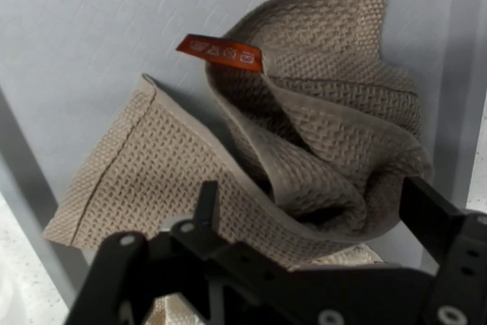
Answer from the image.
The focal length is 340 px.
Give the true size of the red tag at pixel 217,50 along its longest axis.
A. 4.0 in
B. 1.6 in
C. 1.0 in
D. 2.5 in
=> B.
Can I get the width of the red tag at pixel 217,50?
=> 0.4 in
